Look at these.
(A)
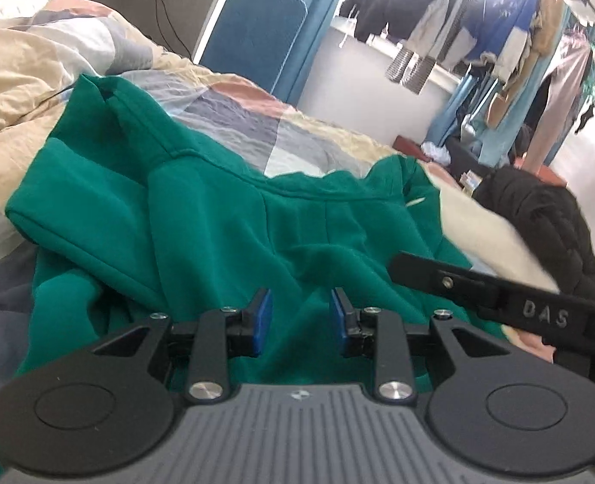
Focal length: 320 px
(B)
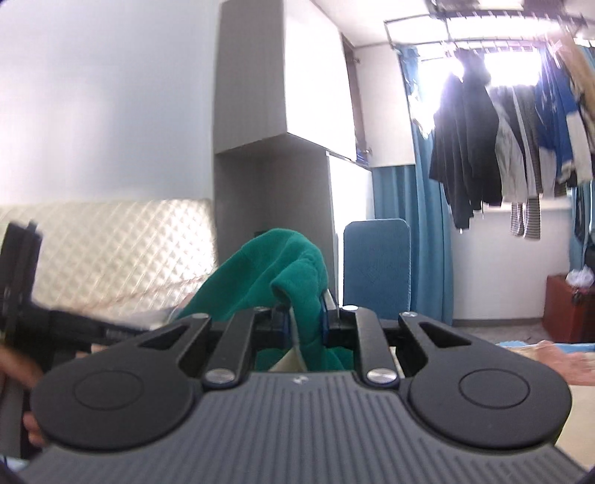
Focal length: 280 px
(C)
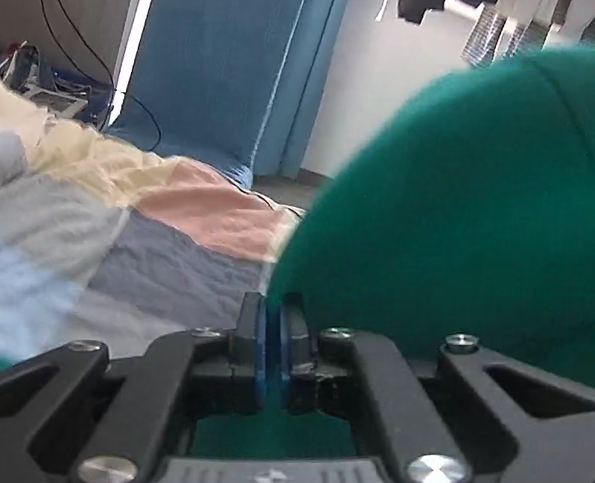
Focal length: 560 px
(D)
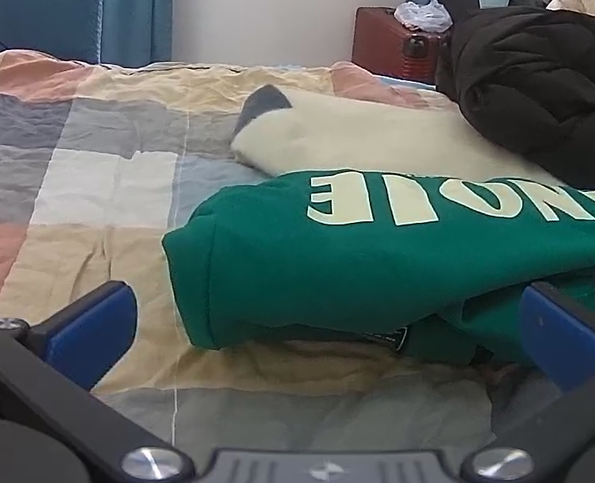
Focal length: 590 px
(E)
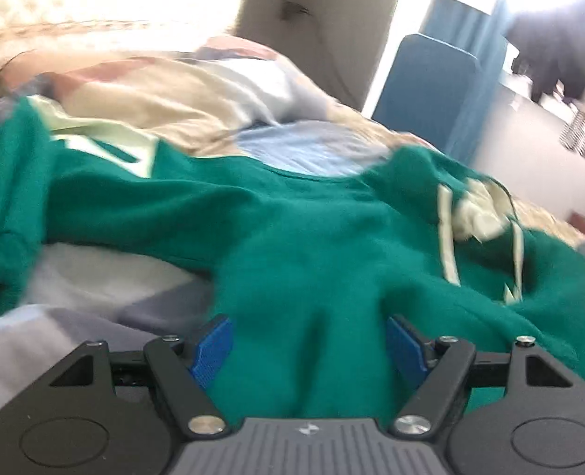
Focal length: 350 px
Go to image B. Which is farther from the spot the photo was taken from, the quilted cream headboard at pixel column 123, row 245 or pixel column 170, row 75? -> pixel column 170, row 75
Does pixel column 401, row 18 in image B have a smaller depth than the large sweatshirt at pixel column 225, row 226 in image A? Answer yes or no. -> no
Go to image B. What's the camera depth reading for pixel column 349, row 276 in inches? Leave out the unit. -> 59.0
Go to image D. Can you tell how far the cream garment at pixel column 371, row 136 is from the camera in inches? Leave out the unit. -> 31.6
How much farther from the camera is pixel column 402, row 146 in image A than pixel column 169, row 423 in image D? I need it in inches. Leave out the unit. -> 78.0
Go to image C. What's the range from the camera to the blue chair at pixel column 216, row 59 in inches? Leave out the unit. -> 53.1
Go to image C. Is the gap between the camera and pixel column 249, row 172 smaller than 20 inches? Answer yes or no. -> no
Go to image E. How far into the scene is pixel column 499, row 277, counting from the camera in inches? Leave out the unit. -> 15.4
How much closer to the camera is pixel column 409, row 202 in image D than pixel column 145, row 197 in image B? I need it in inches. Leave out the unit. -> 23.1
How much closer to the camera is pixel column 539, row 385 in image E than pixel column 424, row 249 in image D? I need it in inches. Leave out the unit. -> 13.6
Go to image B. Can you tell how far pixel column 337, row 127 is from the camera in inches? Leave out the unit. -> 62.6
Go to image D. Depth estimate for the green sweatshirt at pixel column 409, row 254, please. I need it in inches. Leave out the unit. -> 16.2
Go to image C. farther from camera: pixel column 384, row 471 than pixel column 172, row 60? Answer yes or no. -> no
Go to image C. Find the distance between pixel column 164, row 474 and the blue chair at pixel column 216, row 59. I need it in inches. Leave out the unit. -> 54.6
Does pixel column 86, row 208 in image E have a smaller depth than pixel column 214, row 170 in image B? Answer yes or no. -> yes
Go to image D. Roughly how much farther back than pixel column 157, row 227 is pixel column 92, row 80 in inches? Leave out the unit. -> 13.4
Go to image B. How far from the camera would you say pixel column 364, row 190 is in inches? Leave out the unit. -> 78.7
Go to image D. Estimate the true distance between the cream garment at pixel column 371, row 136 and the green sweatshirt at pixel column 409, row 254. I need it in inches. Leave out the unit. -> 16.5
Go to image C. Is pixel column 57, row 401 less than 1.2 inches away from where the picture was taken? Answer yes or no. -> no
